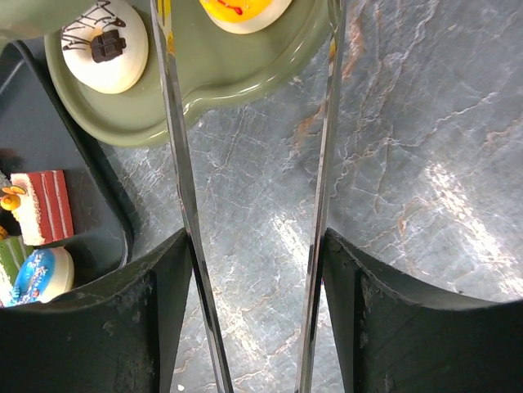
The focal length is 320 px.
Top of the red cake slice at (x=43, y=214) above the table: 0.037 metres
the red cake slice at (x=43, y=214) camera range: 0.287 metres
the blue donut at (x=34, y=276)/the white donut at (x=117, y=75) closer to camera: The white donut
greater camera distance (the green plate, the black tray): The black tray
